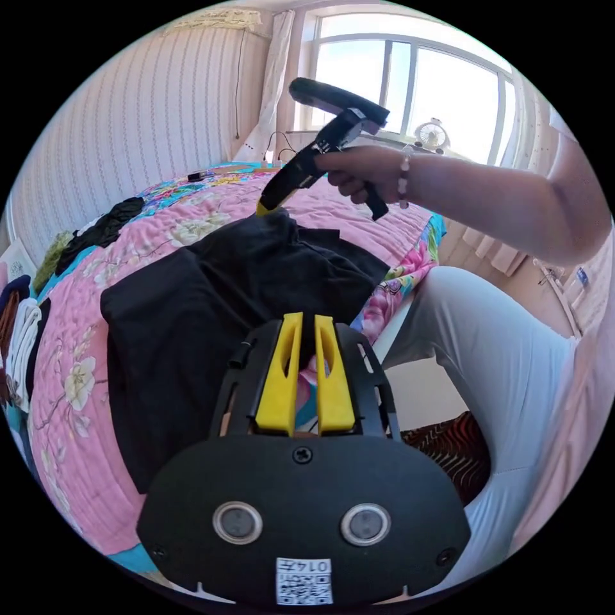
Between the spot at (264, 250) and the spot at (425, 328), what's closest to the camera?
The spot at (264, 250).
Camera-to-spot at (451, 428) range?
22.4 cm.
Does the spot at (447, 358) appear closer to the camera than the spot at (417, 325) in this picture? Return a boolean.
True
depth of the spot at (336, 305)
24.7 cm.
How long would a straight line from the spot at (336, 305) to the spot at (264, 250) be?
15.0 cm.
